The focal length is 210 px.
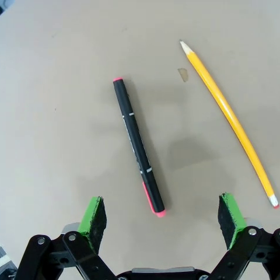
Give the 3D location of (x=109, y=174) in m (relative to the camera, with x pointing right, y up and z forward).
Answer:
(-0.030, -0.034, 0.205)

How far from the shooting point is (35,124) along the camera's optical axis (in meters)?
0.213

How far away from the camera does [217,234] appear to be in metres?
0.194

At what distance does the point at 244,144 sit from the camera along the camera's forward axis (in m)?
0.169

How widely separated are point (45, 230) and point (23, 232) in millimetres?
48

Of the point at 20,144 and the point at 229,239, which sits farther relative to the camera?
the point at 20,144

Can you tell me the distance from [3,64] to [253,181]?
1.013 feet

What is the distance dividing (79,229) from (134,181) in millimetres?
99

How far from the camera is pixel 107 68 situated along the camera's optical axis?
0.186 m

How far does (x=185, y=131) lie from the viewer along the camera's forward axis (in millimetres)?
183

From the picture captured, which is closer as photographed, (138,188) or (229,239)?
(229,239)

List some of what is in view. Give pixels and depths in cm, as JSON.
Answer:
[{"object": "yellow pencil", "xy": [228, 114], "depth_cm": 16.8}, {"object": "black pen", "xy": [138, 146], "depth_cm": 18.5}]

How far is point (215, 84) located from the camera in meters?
0.167

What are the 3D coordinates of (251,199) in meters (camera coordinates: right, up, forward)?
(0.108, -0.059, 0.181)

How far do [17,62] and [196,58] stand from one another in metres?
0.195

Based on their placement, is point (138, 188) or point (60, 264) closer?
point (60, 264)

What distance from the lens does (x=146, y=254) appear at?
0.215 metres

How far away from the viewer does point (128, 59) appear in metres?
0.181
